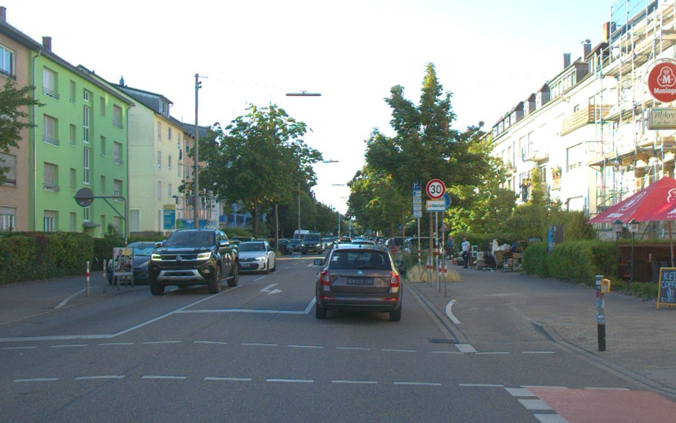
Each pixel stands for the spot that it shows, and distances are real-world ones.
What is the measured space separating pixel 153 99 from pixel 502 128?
3483cm

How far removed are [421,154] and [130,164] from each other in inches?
1996

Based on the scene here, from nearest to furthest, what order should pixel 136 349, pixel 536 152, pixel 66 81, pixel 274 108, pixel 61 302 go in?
pixel 136 349 → pixel 61 302 → pixel 66 81 → pixel 274 108 → pixel 536 152

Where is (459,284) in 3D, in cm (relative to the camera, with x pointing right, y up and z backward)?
(416, -236, -2650)

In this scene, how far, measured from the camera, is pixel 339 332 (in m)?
13.6

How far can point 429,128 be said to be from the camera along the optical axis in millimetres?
29072

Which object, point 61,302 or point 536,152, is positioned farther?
point 536,152

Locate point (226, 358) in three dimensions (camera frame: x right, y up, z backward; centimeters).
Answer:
(-141, -178, -999)

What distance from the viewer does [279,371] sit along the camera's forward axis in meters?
9.09

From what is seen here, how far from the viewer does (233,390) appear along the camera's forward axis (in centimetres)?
781

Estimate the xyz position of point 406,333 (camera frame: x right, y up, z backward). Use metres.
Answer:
(1.19, -2.03, -13.52)

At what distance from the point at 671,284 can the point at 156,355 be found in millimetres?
11016

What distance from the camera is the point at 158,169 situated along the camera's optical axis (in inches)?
2943

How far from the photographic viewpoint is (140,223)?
240 ft

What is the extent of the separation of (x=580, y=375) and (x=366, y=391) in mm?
2974

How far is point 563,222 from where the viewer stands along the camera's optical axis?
31.4 meters

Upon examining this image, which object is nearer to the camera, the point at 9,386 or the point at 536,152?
the point at 9,386

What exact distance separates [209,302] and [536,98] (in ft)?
166

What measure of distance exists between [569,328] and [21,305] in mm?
12891

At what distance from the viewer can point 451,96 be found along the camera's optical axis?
91.5 feet

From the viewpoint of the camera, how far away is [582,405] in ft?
24.0

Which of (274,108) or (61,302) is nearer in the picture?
(61,302)

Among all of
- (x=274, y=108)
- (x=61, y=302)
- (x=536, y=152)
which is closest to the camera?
(x=61, y=302)
